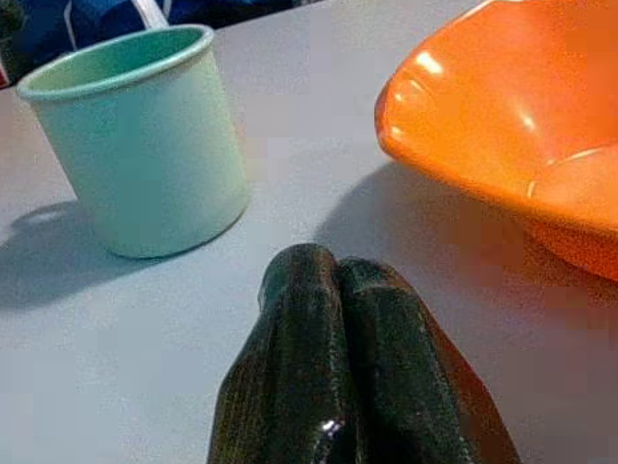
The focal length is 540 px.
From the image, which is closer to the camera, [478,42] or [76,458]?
[76,458]

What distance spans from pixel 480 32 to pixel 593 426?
16.4 cm

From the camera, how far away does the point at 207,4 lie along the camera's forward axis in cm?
63.6

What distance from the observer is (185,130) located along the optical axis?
0.692 ft

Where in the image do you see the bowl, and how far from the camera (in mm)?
(584, 123), 228 mm

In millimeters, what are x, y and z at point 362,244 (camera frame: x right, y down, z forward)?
(20, 5, 208)

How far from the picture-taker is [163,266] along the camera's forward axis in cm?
22.7

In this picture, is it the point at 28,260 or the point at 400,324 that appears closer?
the point at 400,324

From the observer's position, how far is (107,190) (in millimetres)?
219

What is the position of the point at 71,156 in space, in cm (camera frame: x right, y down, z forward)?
(-9.5, -3.0, 21.3)

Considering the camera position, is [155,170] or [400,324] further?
[155,170]

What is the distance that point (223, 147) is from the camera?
0.230m

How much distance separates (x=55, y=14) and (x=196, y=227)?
0.515 m

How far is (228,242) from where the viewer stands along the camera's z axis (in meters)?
0.231

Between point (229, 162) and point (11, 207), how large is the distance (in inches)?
6.42

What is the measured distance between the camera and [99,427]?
0.158 metres

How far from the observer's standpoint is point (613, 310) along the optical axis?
0.156 m

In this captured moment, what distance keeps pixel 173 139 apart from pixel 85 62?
0.078 metres
